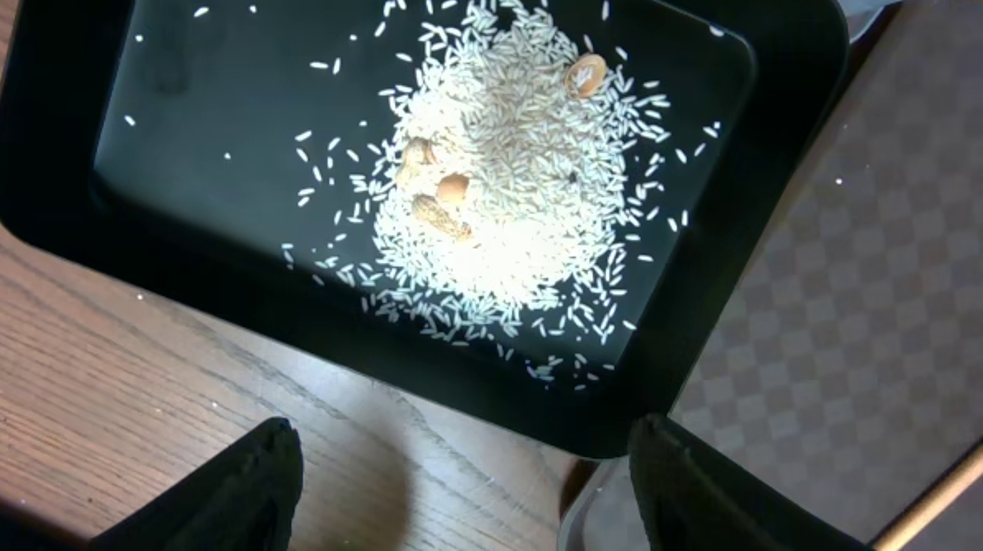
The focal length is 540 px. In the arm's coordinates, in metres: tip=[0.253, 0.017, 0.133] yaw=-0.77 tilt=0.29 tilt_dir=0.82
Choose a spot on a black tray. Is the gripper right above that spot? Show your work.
Black tray: at (124, 196)
Going straight down, the gripper lands at: (459, 281)
Gap right in the image ~ -0.147 m
Gap up in the image ~ 0.035 m
Image right, in the arm's axes = (cos(yaw), sin(yaw)) = (cos(-0.77), sin(-0.77)) = (0.718, -0.696)
Image up, in the arm's axes = (-sin(yaw), cos(yaw)) = (0.696, 0.718)
Move = gap right * image right + gap up * image up = -0.147 * (0.718, -0.696) + 0.035 * (0.696, 0.718) = (-0.081, 0.127) m
Goal = tip + move = (0.253, 0.017) + (-0.081, 0.127) = (0.172, 0.144) m
Length of the move = sqrt((-0.081)**2 + 0.127**2) = 0.151 m
Lined up (within 0.02 m)? 0.151 >= 0.02, so no
